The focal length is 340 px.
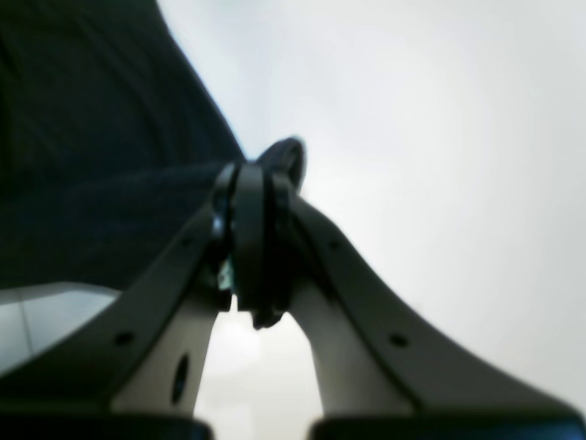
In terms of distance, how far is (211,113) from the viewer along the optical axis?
0.22 meters

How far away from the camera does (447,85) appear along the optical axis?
0.819 feet

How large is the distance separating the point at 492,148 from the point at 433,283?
4.31 inches

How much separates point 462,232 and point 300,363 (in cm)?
16.2

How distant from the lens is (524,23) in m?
0.25

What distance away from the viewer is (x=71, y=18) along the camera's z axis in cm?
20.8

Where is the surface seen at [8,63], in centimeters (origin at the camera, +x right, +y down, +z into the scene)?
(-19.5, -10.7, 20.9)

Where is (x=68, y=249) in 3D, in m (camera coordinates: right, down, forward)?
(-0.154, 0.020, 0.214)

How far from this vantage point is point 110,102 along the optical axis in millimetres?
213

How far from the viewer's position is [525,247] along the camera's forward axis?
27.8cm

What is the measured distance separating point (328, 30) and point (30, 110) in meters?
0.21

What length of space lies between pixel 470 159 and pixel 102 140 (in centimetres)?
26.3

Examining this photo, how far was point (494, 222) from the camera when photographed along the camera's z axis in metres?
0.27

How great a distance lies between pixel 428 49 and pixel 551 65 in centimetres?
9.1

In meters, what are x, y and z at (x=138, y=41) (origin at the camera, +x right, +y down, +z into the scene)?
(-0.101, -0.116, 0.209)

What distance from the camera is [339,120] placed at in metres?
0.24

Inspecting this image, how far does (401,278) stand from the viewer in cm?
26.8

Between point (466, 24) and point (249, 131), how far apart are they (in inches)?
6.58
